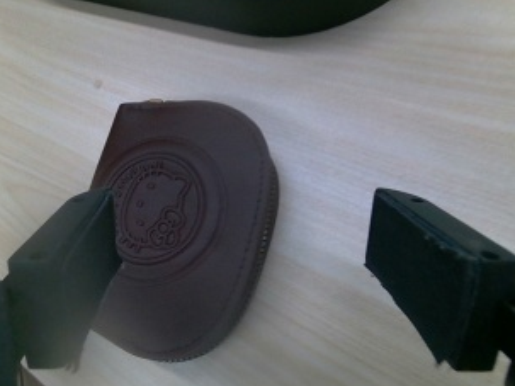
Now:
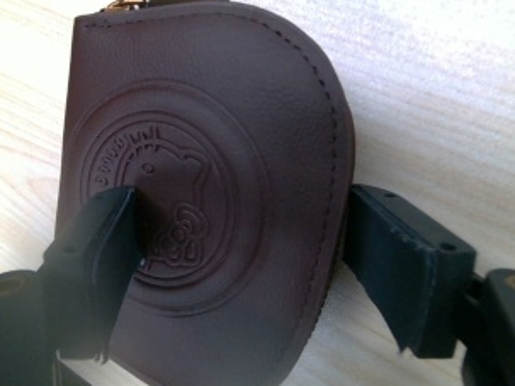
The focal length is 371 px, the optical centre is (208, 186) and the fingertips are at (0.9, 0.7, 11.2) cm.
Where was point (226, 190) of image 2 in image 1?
[198, 198]
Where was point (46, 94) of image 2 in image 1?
[83, 156]
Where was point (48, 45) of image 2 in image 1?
[93, 127]
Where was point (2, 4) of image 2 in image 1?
[65, 101]
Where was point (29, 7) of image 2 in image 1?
[86, 105]
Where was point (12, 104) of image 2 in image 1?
[54, 162]
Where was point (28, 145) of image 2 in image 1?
[56, 189]
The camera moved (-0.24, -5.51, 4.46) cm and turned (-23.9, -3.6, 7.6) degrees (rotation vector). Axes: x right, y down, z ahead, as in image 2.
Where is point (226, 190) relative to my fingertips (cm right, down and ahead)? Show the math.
In image 1: (198, 198)
Lens distortion: small
Corrected for the turn = (198, 198) rotated by (23.9, 3.6, -7.6) degrees = (213, 36)
Shift in y = 36 − 190 = -154 px
Pixels from centre = 36 − 186 = -150 px
Depth = (focal length × move down − pixels from centre × move ahead) ÷ shift = (371 × (-5.51) − (-150) × 4.46) ÷ (-154) = (-2044.21 − (-669)) ÷ (-154) = -1375.21 ÷ (-154) = 8.9 cm
Right of the camera = (x − centre x) × depth ÷ focal length = (226 − 208) × 8.9 ÷ 371 = 0.4 cm
Down from the camera = (y − centre y) × depth ÷ focal length = (190 − 186) × 8.9 ÷ 371 = 0.1 cm
From the fingertips = (right, down, depth) − fingertips = (0.4, 0.1, 8.9) − (0.9, 0.7, 11.2) = (-0.5, -0.6, -2.3) cm
Between the fingers? maybe
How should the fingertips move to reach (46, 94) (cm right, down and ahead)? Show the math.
In image 1: (83, 156)
Lens distortion: small
Corrected for the turn = (83, 156) rotated by (23.9, 3.6, -7.6) degrees = (81, 6)
Shift in y = 6 − 94 = -88 px
Pixels from centre = 6 − 186 = -180 px
Depth = (focal length × move down − pixels from centre × move ahead) ÷ shift = (371 × (-5.51) − (-180) × 4.46) ÷ (-88) = (-2044.21 − (-802.8)) ÷ (-88) = -1241.41 ÷ (-88) = 14.1 cm
Right of the camera = (x − centre x) × depth ÷ focal length = (46 − 208) × 14.1 ÷ 371 = -6.2 cm
Down from the camera = (y − centre y) × depth ÷ focal length = (94 − 186) × 14.1 ÷ 371 = -3.5 cm
From the fingertips = (right, down, depth) − fingertips = (-6.2, -3.5, 14.1) − (0.9, 0.7, 11.2) = (-7.1, -4.2, 2.9) cm
Between the fingers? no
